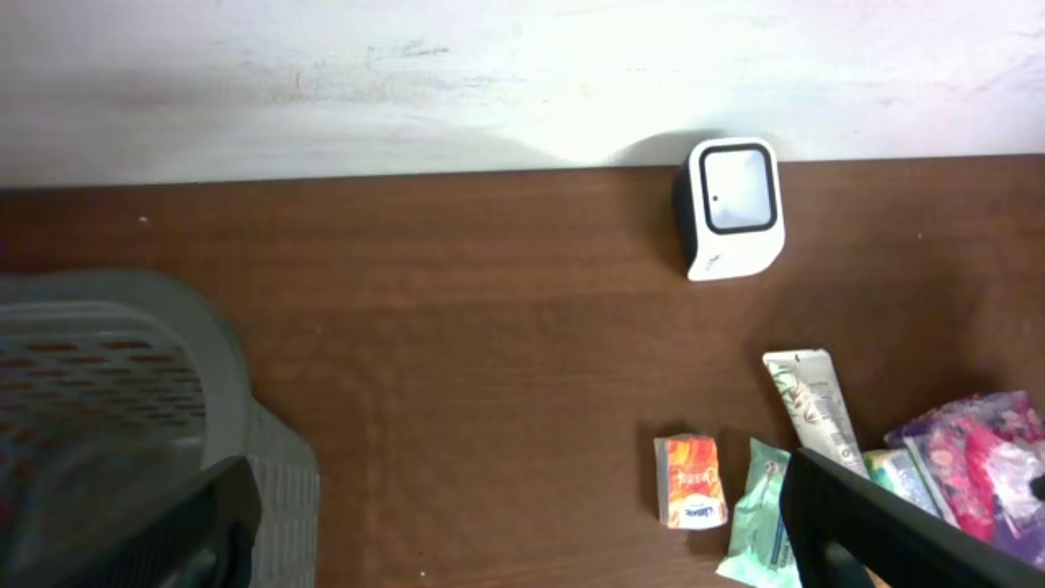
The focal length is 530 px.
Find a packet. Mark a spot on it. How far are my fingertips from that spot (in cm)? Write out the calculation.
Where the fingertips would meet: at (516, 482), depth ≈ 9.5 cm
Packet: at (691, 497), depth ≈ 46.0 cm
Forward = object depth - fingertip depth = 46.0 - 9.5 = 36.5 cm
Right of the fingertips ≈ 14.9 cm
Down from the fingertips ≈ 14.3 cm
Straight-line distance = √(forward² + right² + down²) = √(36.5² + 14.9² + 14.3²) = 41.9 cm
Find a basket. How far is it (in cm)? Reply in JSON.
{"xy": [128, 407], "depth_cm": 38.3}
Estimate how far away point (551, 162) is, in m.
0.594
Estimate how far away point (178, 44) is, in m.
0.402
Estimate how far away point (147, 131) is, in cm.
49.1
